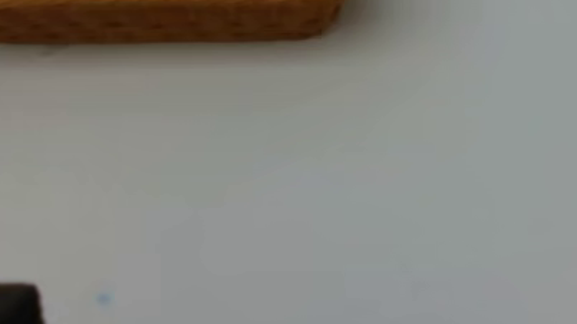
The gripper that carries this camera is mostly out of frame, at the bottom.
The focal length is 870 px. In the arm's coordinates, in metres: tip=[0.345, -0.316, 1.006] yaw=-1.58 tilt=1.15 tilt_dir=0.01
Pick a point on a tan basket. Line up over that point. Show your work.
Tan basket: pixel (315, 2)
Going straight down, the gripper lands: below the picture
Error right in the picture ≈ -0.019 m
Error up in the picture ≈ 0.321 m
Picture right, in the arm's axes = (cos(yaw), sin(yaw)) = (cos(-1.58), sin(-1.58)) = (-0.009, -1.000)
Picture up, in the arm's axes = (-sin(yaw), cos(yaw)) = (1.000, -0.009)
Move = error right × picture right + error up × picture up = -0.019 × (-0.009, -1.000) + 0.321 × (1.000, -0.009) = (0.321, 0.016) m
Target = tip + move = (0.345, -0.316) + (0.321, 0.016) = (0.666, -0.300) m
Distance to move = √(0.321² + 0.016²) = 0.321 m
Lined up to begin with (within 0.02 m)? 0.321 ≥ 0.02, so no
